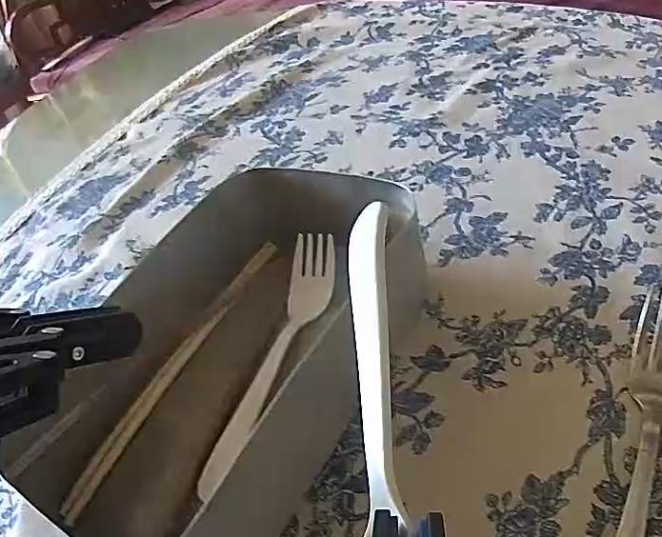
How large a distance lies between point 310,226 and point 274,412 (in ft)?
0.501

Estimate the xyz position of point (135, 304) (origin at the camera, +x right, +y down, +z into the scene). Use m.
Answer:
(-0.098, 0.015, 0.284)

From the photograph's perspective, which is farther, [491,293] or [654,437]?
[491,293]

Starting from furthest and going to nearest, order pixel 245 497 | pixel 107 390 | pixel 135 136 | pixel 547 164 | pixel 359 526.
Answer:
1. pixel 135 136
2. pixel 547 164
3. pixel 107 390
4. pixel 359 526
5. pixel 245 497

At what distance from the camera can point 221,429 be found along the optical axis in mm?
262

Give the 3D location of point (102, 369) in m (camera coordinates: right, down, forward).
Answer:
(-0.114, 0.045, 0.271)

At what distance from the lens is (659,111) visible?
1.289ft

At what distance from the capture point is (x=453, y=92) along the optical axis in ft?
1.540

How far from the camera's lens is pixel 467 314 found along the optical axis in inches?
10.99

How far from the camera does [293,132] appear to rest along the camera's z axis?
47.0 centimetres

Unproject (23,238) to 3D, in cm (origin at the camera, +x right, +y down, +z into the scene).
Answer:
(-28.0, -3.9, 48.5)

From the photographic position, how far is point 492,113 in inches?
16.88

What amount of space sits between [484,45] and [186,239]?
15.02 inches

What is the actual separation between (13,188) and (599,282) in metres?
0.596

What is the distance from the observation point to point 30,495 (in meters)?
0.231

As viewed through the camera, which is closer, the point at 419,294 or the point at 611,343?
the point at 611,343

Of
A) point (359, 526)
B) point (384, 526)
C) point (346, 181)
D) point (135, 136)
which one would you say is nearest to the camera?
point (384, 526)

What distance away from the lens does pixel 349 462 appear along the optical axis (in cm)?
23.3

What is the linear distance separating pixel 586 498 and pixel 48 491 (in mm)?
239

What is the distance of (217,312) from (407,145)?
188 millimetres

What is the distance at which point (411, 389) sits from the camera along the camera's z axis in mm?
254

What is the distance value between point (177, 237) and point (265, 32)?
0.519 metres

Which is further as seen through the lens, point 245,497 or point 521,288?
point 521,288
